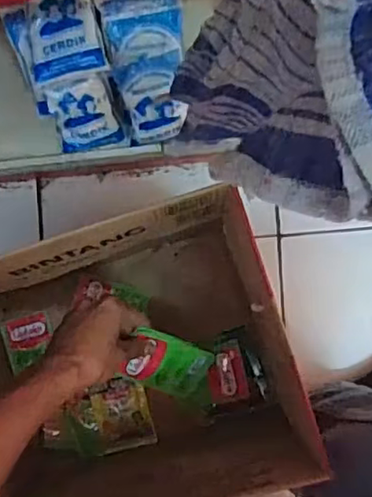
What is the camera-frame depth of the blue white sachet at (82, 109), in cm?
66.0
